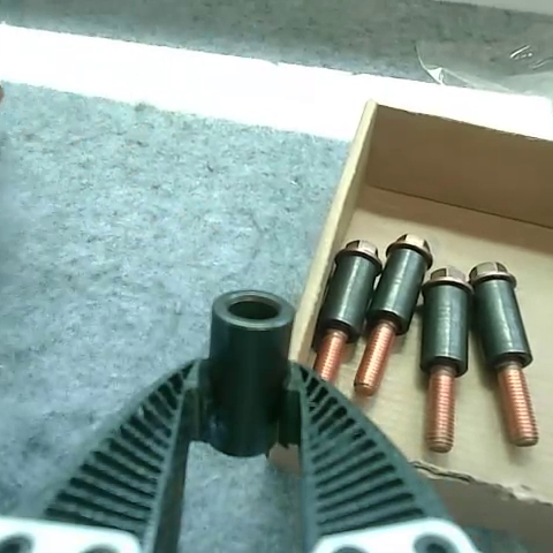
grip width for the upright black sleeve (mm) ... 17
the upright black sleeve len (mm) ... 38
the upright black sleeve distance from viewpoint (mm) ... 110
